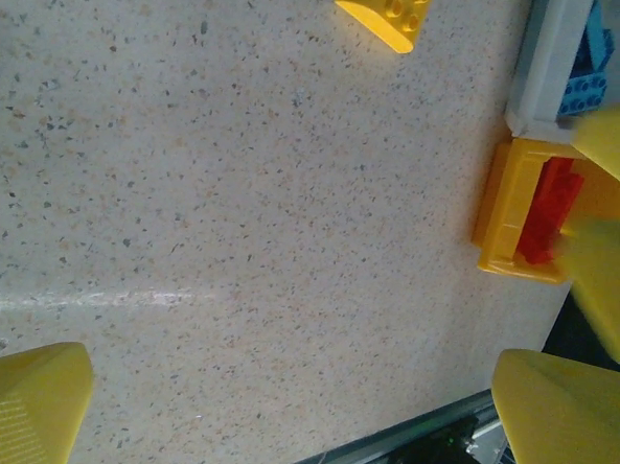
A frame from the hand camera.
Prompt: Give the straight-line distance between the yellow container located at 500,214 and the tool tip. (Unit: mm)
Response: 310

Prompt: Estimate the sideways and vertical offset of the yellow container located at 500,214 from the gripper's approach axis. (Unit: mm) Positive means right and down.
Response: [176, 80]

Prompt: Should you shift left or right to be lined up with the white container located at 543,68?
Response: right

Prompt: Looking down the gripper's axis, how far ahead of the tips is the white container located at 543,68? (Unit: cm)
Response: 25.3

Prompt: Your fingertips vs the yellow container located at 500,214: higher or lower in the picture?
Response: lower

